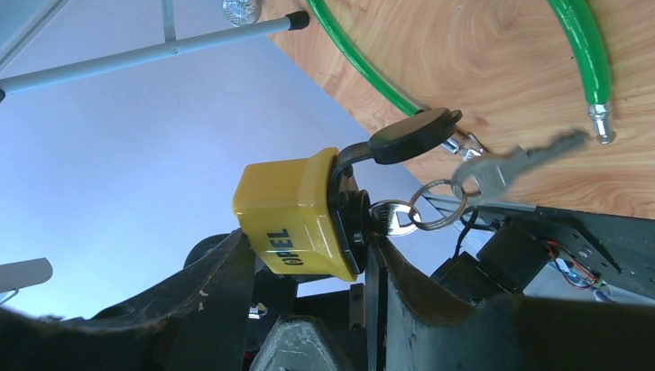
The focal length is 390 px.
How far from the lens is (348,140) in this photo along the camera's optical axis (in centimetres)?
73.0

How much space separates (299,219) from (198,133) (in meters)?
0.64

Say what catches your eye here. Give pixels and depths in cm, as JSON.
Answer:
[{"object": "padlock", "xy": [290, 225], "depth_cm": 12.5}]

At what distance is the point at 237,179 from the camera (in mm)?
716

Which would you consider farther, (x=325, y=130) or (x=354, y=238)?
(x=325, y=130)

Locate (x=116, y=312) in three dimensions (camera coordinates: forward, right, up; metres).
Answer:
(0.069, -0.039, -0.023)

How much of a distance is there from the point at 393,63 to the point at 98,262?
63.4 cm

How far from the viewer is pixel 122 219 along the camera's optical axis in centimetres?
69.9

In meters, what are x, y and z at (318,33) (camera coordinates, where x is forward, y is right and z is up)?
(0.468, -0.012, 0.182)

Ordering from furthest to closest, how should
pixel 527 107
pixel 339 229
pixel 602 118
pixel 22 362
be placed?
pixel 527 107 > pixel 602 118 > pixel 339 229 > pixel 22 362

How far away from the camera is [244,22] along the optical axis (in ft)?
1.68

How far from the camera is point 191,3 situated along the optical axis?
2.280 ft

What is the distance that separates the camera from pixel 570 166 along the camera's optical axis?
0.964 ft

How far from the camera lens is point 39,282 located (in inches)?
16.32

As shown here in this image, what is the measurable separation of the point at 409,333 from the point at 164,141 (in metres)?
0.72

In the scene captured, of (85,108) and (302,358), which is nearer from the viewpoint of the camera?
(302,358)

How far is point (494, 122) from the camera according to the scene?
1.066ft

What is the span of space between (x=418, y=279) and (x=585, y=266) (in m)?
0.40
